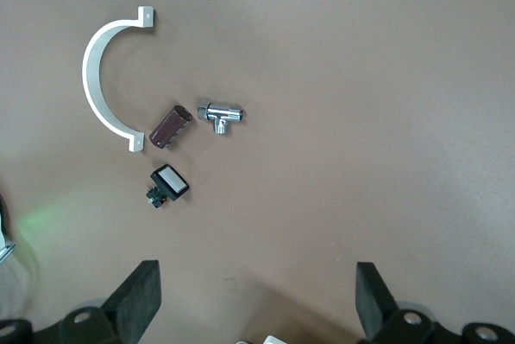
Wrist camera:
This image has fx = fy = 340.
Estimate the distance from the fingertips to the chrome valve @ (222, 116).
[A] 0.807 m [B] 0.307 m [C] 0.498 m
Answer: [B]
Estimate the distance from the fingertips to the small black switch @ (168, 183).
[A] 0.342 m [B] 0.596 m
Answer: [A]
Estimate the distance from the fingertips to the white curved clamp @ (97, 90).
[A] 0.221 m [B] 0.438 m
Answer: [B]
